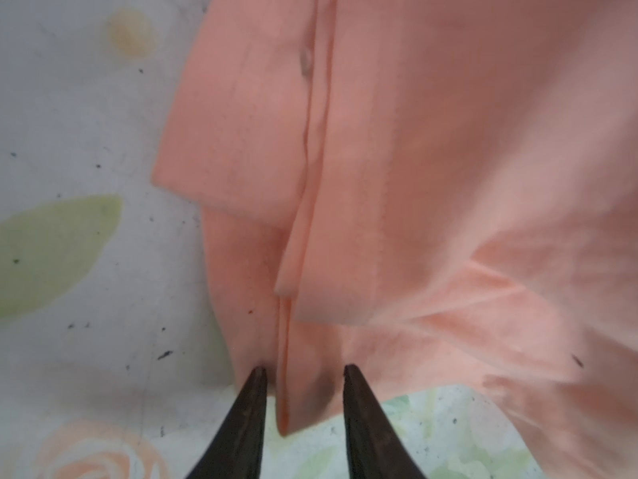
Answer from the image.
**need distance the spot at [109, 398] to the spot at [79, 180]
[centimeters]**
6.8cm

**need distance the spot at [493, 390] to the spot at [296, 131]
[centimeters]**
13.0cm

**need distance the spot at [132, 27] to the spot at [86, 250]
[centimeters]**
6.4cm

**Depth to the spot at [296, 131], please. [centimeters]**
8.1cm

